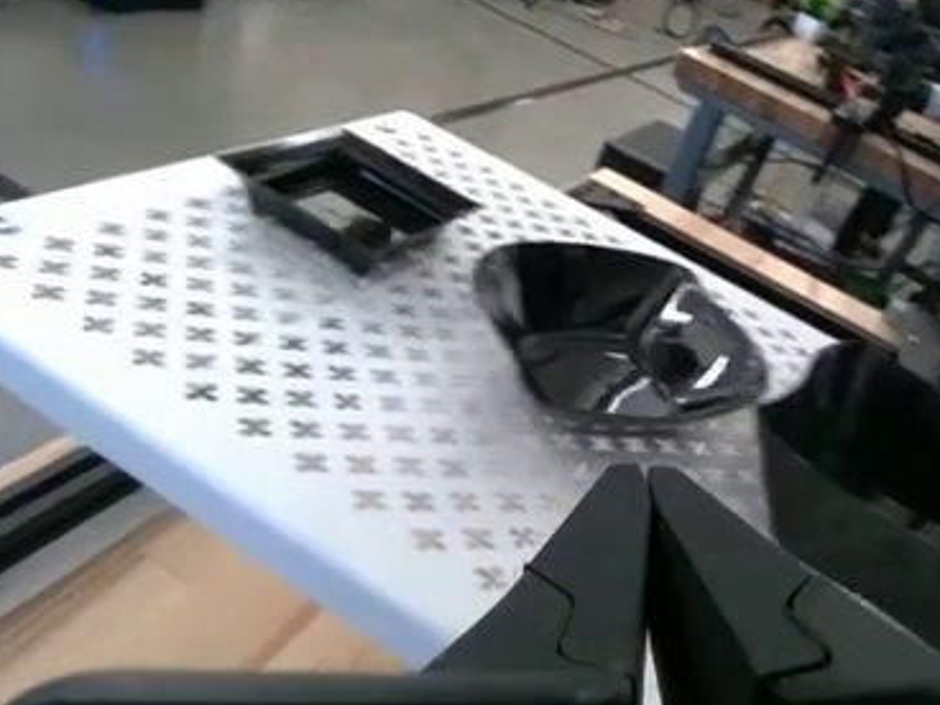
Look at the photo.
From this photo, how wide is the wavy-edged plate at x=614, y=341? Tell me briefly. -> About 0.08 meters across.
camera to the wavy-edged plate at x=614, y=341 distance pls
Answer in a sentence. -> It's about 0.25 meters away.
